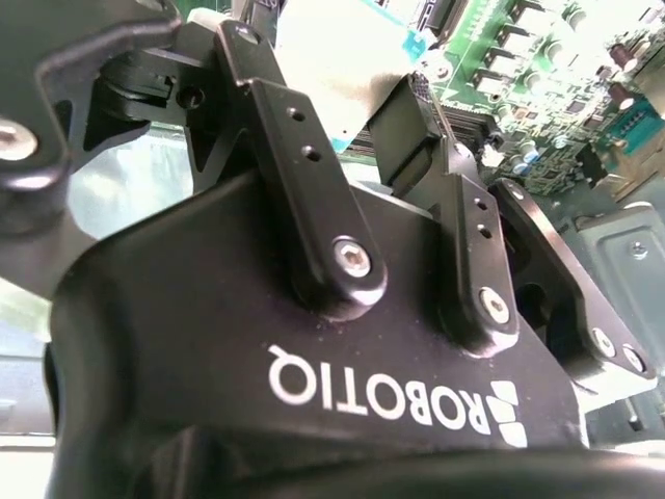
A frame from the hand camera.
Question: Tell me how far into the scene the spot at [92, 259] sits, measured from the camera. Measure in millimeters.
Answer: 62 mm.

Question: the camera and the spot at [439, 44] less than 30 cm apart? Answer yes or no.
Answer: Yes.

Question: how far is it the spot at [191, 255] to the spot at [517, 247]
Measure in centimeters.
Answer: 10 cm.

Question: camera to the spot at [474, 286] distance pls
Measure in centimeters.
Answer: 8 cm.

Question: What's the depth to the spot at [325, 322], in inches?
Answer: 3 in.

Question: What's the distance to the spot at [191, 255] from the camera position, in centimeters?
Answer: 7 cm.

